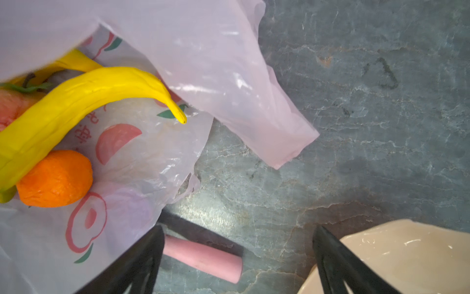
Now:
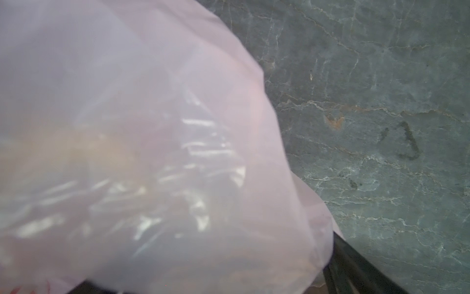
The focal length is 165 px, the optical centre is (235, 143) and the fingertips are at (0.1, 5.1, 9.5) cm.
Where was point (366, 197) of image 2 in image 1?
[358, 123]
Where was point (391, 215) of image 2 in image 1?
[382, 138]
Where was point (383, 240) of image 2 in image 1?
[378, 161]
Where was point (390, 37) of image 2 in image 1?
out of view
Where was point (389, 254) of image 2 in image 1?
[385, 174]
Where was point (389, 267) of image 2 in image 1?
[387, 186]
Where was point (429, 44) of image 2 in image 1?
out of view
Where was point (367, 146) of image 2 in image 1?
[353, 79]
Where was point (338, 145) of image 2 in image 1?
[330, 80]
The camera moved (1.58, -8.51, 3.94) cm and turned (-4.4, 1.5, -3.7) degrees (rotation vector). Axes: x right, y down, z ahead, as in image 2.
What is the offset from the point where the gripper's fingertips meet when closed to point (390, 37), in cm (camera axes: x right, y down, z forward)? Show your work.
Same point in image 1: out of view, so can't triangulate
Estimated depth ≈ 15.3 cm
Right of the camera ≈ 14.4 cm
Down from the camera ≈ -9.2 cm
From the fingertips = (right, down, depth) − fingertips = (14.4, -9.2, 15.3) − (0.1, 5.1, 9.5) = (14.3, -14.3, 5.8) cm
Between the fingers? no
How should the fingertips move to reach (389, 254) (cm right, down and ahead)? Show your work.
Same point in image 1: (385, 174)
Lens distortion: small
Corrected for the turn = (385, 174) rotated by (4.4, -1.5, 3.7) degrees = (374, 170)
Shift in y = 170 − 254 = -84 px
Pixels from centre = 170 − 143 = 27 px
Depth = (focal length × move down − pixels from centre × move ahead) ÷ shift = (165 × (-8.51) − 27 × 3.94) ÷ (-84) = (-1404.15 − 106.38) ÷ (-84) = -1510.53 ÷ (-84) = 18.0 cm
Right of the camera ≈ 16.8 cm
Down from the camera ≈ 11.4 cm
From the fingertips = (right, down, depth) − fingertips = (16.8, 11.4, 18.0) − (0.1, 5.1, 9.5) = (16.7, 6.3, 8.5) cm
Between the fingers? no
